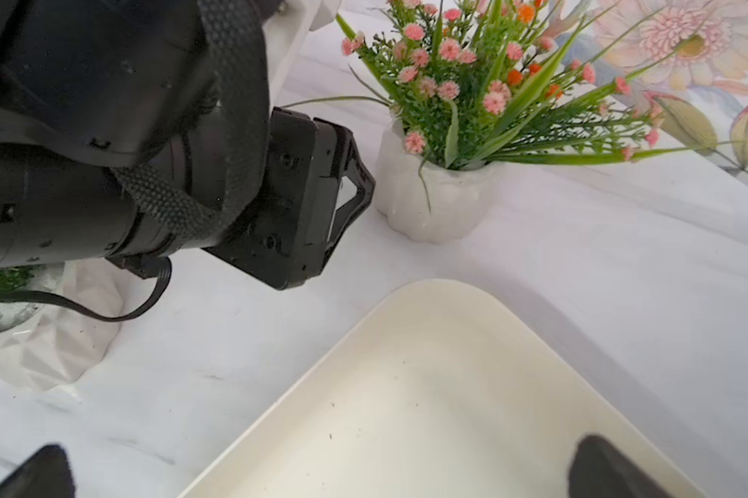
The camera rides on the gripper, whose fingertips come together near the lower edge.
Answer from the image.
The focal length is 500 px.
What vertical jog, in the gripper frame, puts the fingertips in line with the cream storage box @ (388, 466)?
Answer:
down 186mm
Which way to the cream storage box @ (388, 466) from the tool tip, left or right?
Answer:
right
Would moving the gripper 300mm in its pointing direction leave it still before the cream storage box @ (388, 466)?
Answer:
no
